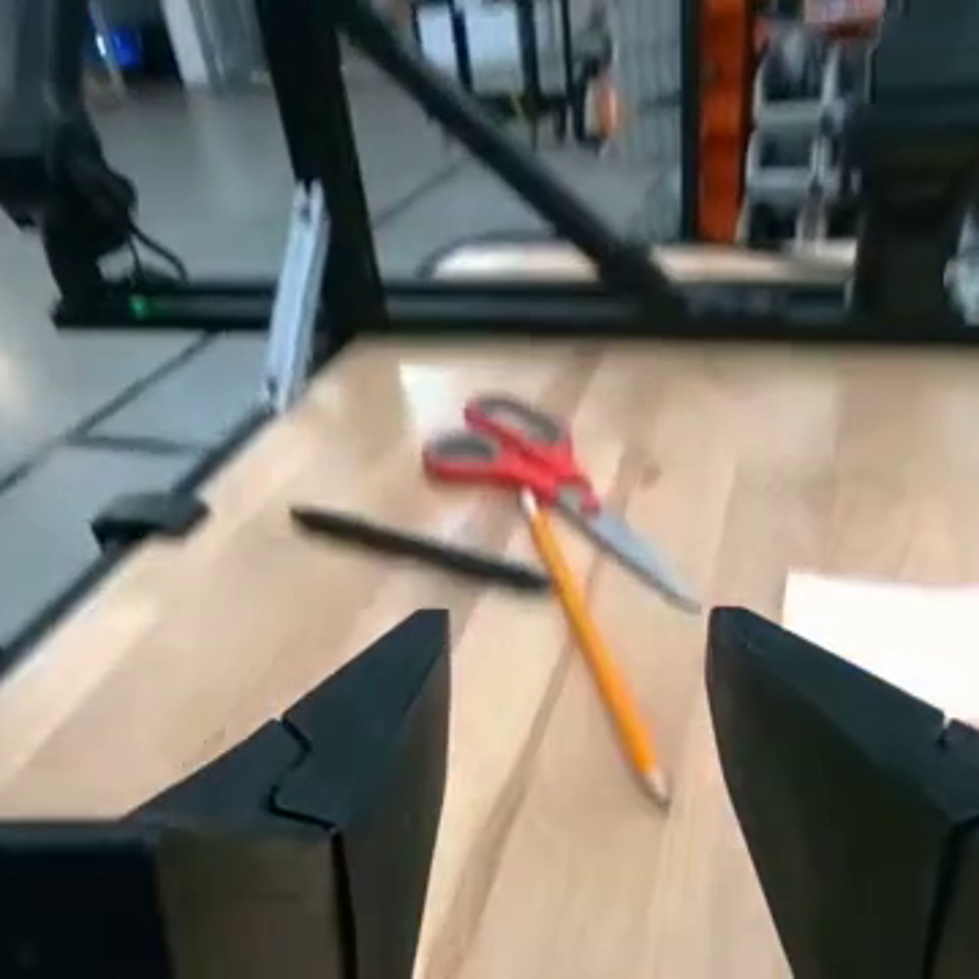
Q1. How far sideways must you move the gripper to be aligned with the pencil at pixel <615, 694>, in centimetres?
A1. Right: 3.4 centimetres

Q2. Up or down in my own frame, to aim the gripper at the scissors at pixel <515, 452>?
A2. Down

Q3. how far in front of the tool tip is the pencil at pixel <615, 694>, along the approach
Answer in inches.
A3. 6.8 inches

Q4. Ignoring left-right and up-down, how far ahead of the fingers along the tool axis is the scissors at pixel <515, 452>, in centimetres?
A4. 33.7 centimetres

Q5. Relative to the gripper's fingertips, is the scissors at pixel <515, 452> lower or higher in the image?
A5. Higher

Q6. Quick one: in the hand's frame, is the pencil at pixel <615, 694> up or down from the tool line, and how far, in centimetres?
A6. Down: 12.0 centimetres

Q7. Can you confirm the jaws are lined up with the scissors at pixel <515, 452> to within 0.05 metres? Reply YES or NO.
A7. NO

